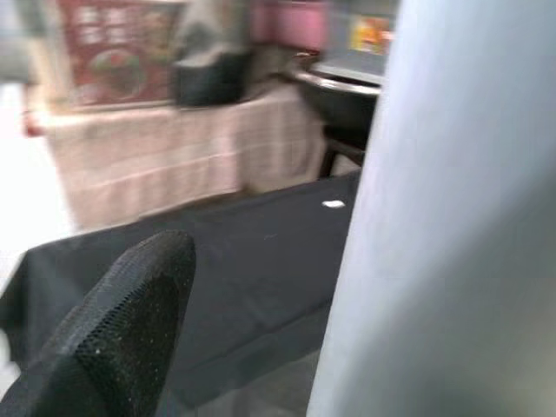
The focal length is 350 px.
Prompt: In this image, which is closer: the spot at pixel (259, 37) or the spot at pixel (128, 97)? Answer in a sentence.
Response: The spot at pixel (128, 97) is closer.

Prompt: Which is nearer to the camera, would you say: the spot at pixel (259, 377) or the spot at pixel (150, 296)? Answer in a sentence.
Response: The spot at pixel (150, 296) is closer.

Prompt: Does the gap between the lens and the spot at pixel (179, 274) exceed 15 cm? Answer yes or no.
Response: No.

